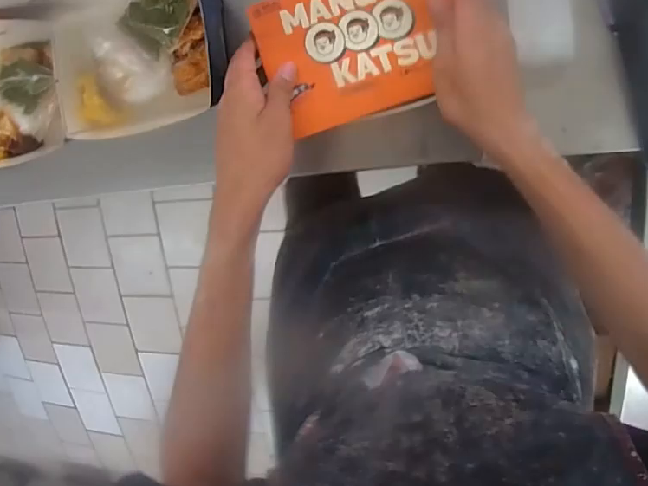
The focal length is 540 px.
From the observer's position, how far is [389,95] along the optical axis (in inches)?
16.98

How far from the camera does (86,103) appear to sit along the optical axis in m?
0.519

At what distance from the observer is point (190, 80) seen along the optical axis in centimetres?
48.4

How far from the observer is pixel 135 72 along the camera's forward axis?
47.7 cm

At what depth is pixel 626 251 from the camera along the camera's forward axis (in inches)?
13.43

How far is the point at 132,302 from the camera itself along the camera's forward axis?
158.3 centimetres

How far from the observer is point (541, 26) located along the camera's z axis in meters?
0.385

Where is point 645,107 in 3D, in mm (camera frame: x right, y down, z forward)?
(292, -123, 415)

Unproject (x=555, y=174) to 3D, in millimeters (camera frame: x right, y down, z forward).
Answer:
(172, -50, 370)

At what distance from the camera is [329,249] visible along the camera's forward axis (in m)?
0.583

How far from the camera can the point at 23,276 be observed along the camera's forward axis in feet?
5.187

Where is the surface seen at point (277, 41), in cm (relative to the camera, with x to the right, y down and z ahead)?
(-4.3, -16.6, 42.4)
